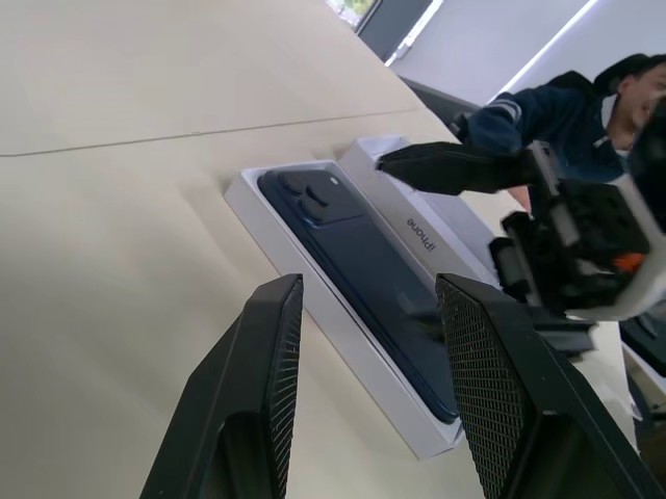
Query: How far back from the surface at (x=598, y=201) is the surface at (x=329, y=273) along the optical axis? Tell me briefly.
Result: About 37 millimeters.
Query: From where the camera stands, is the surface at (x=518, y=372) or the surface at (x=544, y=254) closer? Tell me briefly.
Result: Pretty sure it's the surface at (x=518, y=372).
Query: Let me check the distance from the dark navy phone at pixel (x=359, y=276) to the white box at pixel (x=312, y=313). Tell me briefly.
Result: Approximately 33 millimeters.
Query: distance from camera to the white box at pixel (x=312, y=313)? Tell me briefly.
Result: About 211 millimeters.
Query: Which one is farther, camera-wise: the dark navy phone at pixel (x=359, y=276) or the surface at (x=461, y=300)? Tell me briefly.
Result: The dark navy phone at pixel (x=359, y=276).
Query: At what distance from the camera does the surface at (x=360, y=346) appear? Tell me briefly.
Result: That's 199 millimeters.
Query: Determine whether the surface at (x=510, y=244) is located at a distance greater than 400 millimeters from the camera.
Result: No.
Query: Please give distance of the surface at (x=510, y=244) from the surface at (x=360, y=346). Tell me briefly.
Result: Approximately 90 millimeters.
